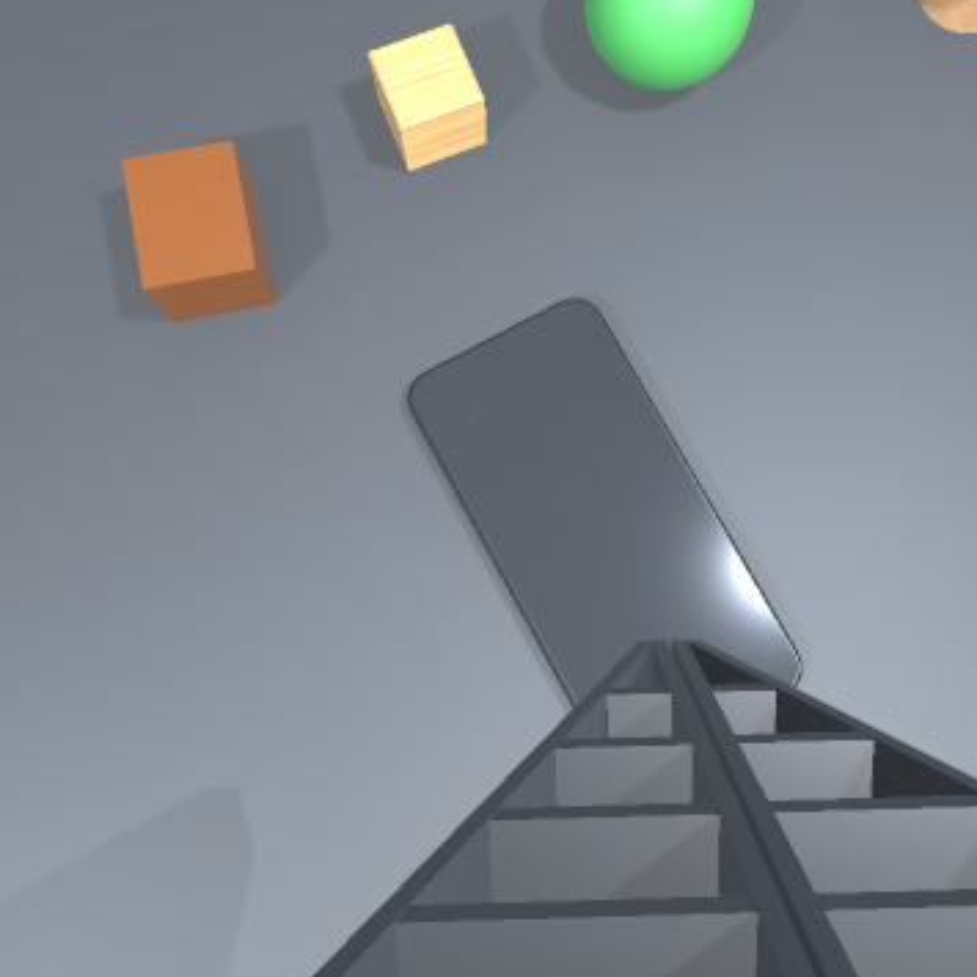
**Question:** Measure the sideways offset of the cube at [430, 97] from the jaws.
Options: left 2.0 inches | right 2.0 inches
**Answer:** left 2.0 inches

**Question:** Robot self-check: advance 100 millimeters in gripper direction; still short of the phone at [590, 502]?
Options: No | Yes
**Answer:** Yes

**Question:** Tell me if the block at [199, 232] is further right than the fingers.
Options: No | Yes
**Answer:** No

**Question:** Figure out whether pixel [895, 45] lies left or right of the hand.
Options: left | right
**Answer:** right

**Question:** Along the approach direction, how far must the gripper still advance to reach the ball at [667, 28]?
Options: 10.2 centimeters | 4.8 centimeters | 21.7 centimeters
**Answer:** 21.7 centimeters

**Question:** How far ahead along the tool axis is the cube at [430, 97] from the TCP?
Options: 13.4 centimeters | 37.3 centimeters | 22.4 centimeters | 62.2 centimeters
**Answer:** 22.4 centimeters

